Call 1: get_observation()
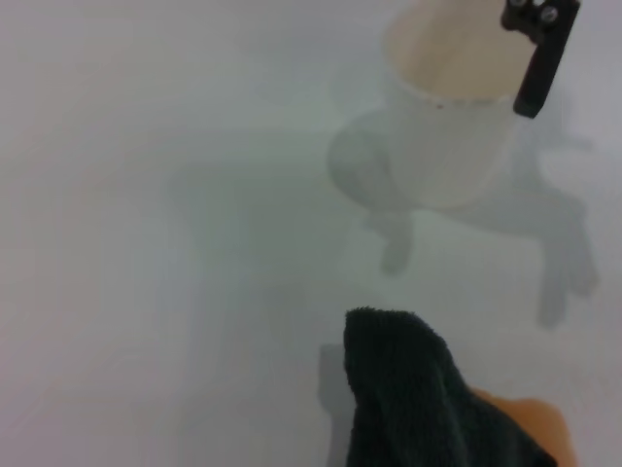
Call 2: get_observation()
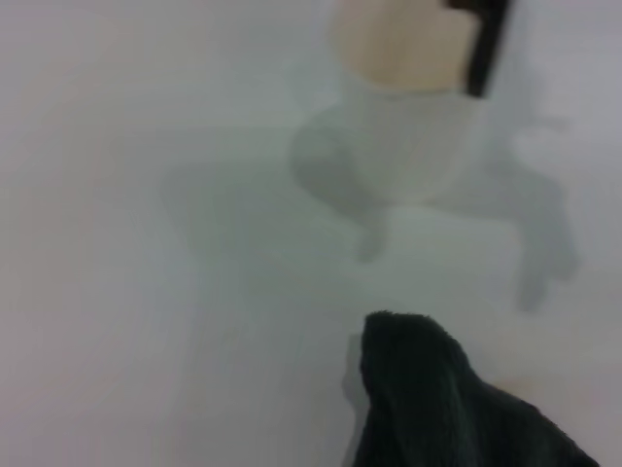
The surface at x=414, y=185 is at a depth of 10.5 in.
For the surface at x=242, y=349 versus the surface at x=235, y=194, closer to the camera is the surface at x=242, y=349.
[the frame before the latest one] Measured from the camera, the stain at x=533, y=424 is 9.3 in away.
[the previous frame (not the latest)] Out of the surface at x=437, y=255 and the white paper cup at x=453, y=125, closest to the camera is the white paper cup at x=453, y=125.
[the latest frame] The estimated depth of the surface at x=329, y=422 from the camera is 9.0 in.
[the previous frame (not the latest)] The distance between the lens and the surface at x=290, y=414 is 9.6 in.
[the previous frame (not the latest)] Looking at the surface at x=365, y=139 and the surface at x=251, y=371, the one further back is the surface at x=365, y=139.
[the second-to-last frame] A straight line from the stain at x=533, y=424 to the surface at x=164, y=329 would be 6.3 in long.
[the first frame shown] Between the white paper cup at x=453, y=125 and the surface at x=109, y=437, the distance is 7.3 in.
